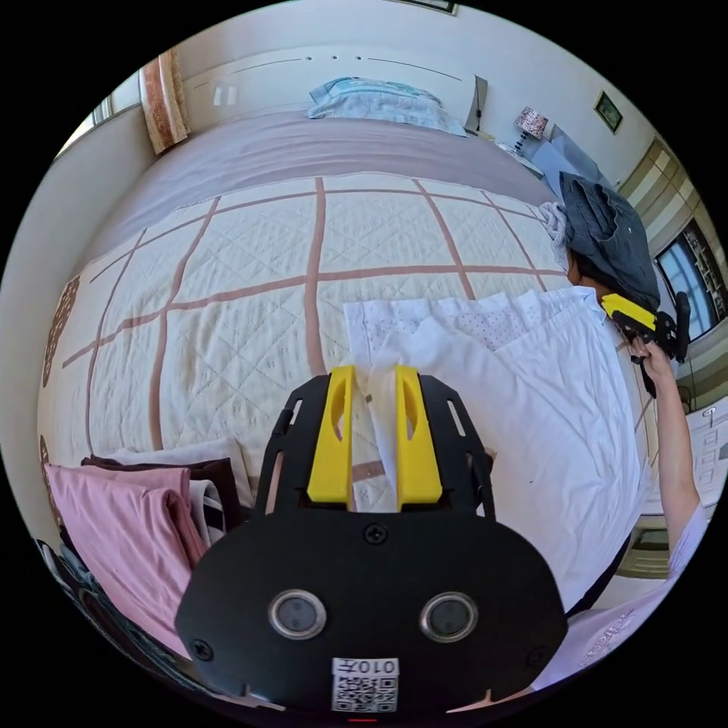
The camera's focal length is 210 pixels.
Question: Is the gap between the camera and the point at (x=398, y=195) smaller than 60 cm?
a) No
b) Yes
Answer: b)

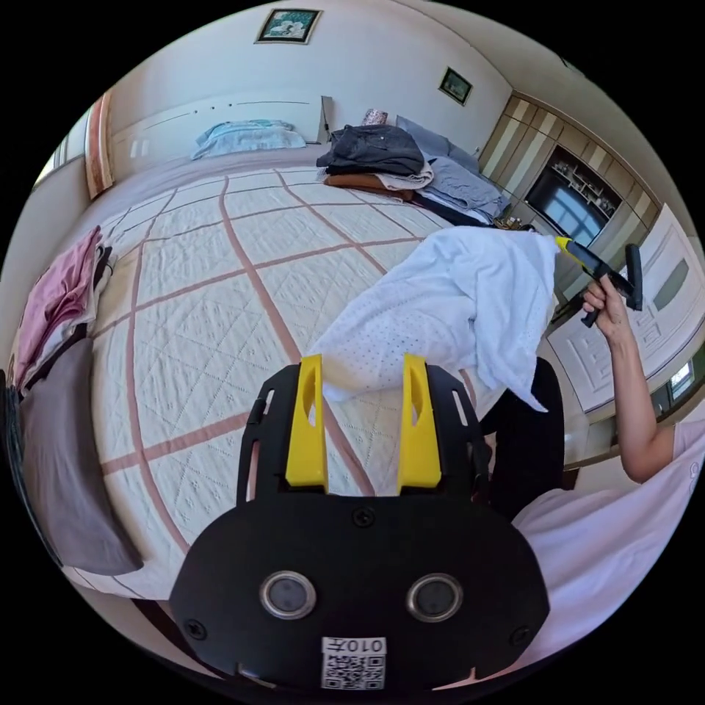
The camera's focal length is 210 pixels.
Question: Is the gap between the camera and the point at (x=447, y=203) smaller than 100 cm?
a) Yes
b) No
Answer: a)

